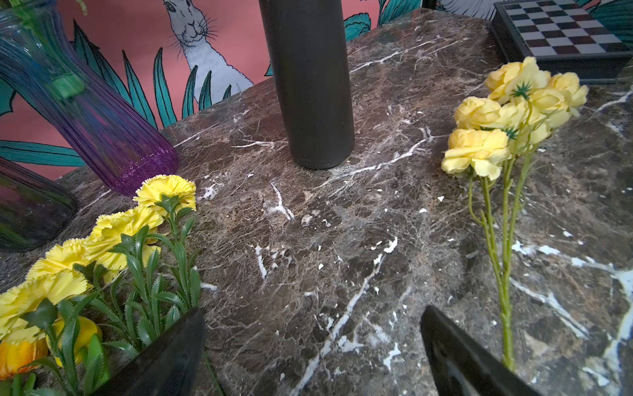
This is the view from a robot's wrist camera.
<question>Does the direction the gripper faces take it within 2 in of the black cylinder at (304, 30)?</question>
<answer>No.</answer>
<question>what sideways move puts the gripper in line with the yellow flower at (172, 186)? Reply in plain English.</question>
<answer>The lateral move that lines the hand up with the yellow flower at (172, 186) is 6.9 in to the left.</answer>
<question>Moving forward 4 in along where it's aimed, does the hand stay short of the yellow flower at (172, 186)?</question>
<answer>Yes.</answer>
<question>How far forward of the tool tip is the black cylinder at (304, 30), along the tool axis? Reply in plain English.</question>
<answer>For the fingertips to be even with the black cylinder at (304, 30), the arm must advance 7.1 in.</answer>
